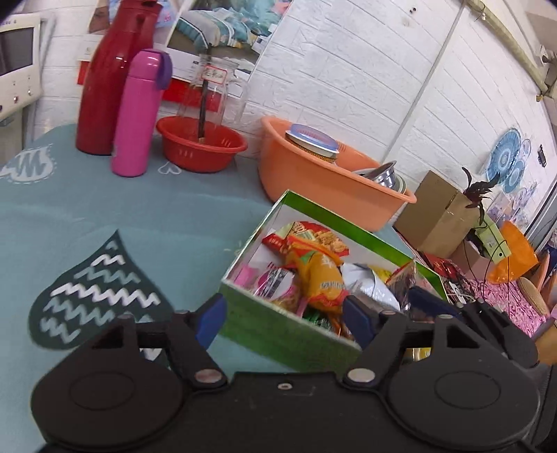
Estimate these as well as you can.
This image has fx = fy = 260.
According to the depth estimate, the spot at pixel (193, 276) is 26 cm from the camera.
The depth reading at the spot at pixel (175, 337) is 7 cm.
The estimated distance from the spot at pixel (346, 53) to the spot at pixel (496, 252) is 91 cm.
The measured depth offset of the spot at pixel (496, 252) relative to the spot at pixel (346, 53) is 30 cm.
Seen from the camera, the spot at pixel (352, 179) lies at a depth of 40 cm.
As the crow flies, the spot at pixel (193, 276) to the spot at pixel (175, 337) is 20 cm.
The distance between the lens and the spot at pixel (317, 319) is 22 cm.
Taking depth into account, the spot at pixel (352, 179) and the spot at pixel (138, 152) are 34 cm apart.
